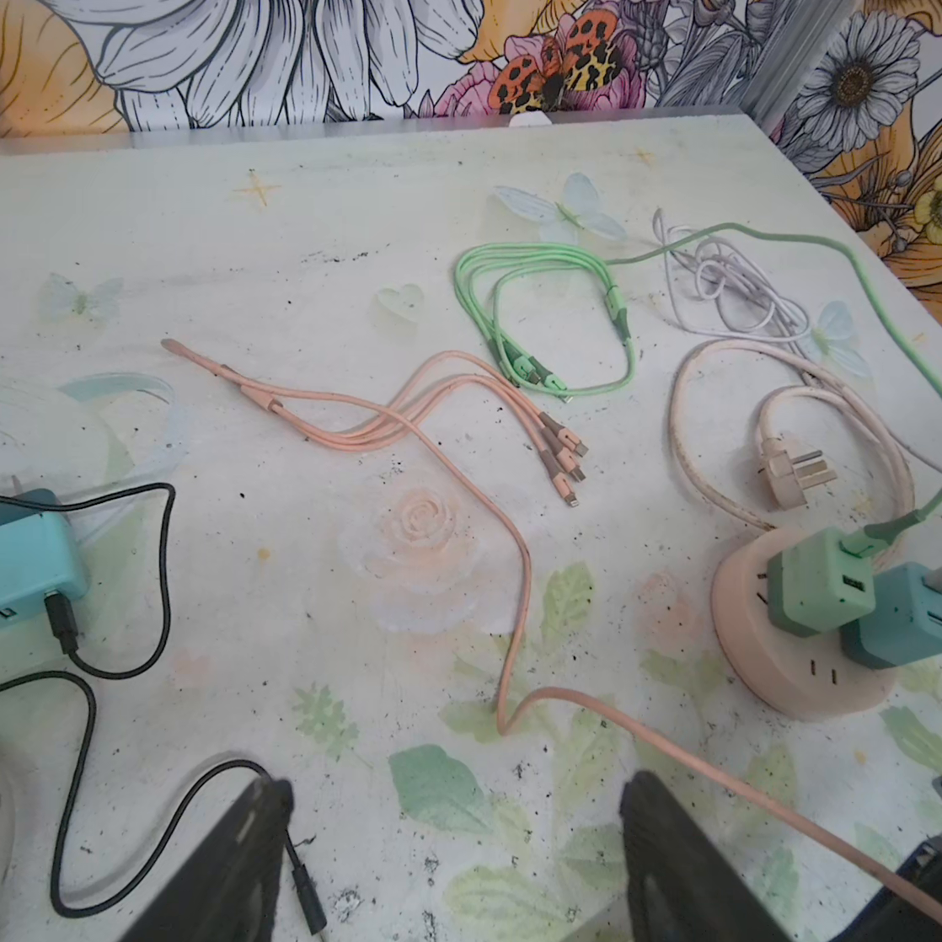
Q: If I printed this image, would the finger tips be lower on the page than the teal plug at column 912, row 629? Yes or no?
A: yes
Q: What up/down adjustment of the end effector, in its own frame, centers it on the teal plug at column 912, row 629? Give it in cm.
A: down: 9.8 cm
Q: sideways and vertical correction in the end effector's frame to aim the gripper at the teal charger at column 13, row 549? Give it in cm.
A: left: 18.7 cm and down: 4.4 cm
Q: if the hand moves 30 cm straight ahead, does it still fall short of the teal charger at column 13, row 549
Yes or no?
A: no
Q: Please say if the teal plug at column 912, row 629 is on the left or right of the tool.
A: right
